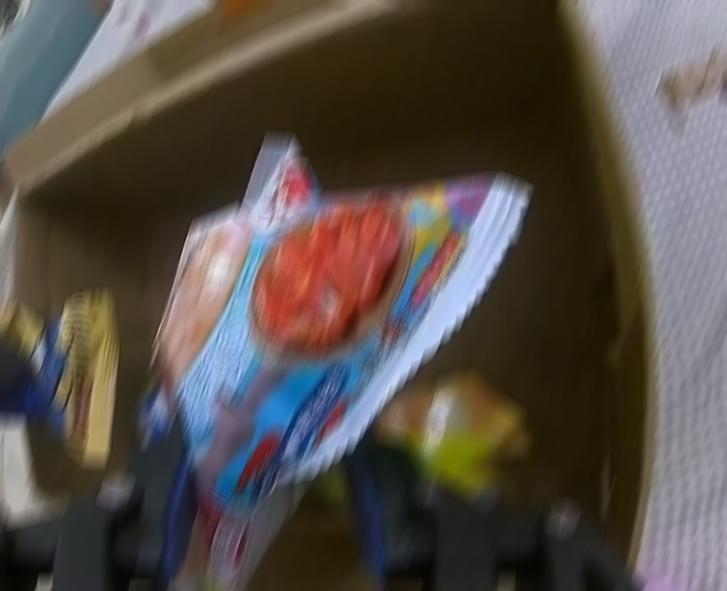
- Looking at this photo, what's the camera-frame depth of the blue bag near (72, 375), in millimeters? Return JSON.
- {"value_mm": 146}
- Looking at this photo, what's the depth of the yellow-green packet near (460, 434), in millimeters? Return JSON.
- {"value_mm": 147}
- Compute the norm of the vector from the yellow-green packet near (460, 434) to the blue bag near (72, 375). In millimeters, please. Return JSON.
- {"value_mm": 146}
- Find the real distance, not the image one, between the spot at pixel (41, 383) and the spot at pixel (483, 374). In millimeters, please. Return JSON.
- {"value_mm": 188}
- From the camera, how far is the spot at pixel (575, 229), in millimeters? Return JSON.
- {"value_mm": 179}
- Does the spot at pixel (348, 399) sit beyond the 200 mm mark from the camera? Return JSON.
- {"value": false}
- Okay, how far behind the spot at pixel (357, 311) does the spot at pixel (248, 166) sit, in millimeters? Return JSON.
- {"value_mm": 127}
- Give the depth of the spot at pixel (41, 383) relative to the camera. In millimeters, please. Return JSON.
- {"value_mm": 143}
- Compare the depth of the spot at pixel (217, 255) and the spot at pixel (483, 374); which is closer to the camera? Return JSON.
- {"value": "spot at pixel (217, 255)"}
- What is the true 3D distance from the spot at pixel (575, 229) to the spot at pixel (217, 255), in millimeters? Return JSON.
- {"value_mm": 149}
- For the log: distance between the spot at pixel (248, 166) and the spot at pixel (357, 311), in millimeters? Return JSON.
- {"value_mm": 154}
